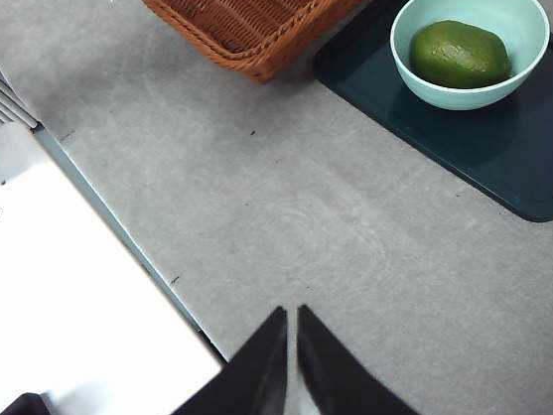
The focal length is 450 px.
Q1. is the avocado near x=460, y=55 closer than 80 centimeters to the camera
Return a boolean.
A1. true

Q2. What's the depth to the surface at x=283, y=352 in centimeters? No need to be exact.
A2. Around 10 centimeters.

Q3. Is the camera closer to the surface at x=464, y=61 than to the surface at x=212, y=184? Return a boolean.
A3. true

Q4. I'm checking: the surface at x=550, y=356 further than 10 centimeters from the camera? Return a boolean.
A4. true

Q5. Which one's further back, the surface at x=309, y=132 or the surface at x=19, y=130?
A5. The surface at x=19, y=130, it's more distant.

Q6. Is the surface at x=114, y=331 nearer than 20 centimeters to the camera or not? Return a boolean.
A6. false

